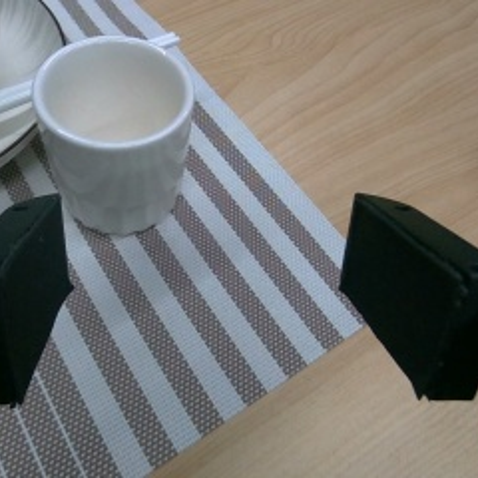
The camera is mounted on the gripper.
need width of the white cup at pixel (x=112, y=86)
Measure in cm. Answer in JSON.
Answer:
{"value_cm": 5.6}
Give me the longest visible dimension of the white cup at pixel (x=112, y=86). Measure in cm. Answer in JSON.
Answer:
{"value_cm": 8.7}
